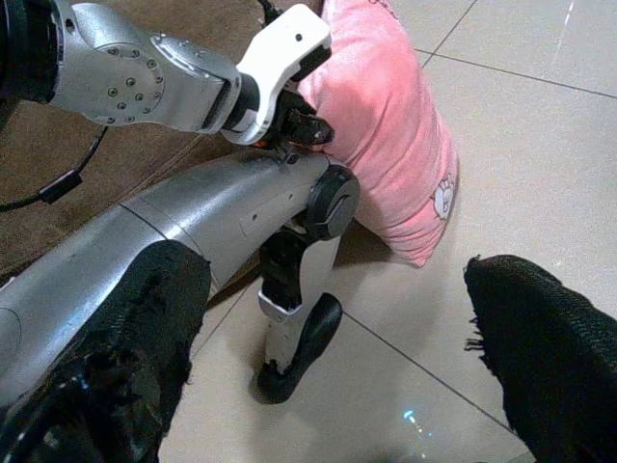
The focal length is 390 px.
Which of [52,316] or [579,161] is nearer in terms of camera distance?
[52,316]

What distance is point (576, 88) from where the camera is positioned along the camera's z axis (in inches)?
27.01

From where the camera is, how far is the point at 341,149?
42.4 centimetres

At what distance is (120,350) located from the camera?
0.203ft

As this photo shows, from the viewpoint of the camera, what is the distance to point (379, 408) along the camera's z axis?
57.3 centimetres

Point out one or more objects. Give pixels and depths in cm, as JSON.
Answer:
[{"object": "pillow", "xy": [385, 124], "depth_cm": 44.5}]

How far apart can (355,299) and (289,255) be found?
25.1 cm

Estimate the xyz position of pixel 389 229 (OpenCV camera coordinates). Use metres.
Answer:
(0.122, 0.002, 0.575)

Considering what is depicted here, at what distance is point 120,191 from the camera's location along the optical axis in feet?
1.28

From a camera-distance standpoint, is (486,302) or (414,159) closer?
(486,302)

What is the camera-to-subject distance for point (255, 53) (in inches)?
11.83

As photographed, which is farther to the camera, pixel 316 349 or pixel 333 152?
pixel 316 349

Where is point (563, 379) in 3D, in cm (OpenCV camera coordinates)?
(4.5, 2.6, 6.8)

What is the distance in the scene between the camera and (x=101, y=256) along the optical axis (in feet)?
0.77

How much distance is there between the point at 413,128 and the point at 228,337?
46.0 centimetres

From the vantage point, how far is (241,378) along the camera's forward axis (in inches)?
25.54

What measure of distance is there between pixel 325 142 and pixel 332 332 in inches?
13.93

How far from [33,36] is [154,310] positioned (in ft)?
0.58
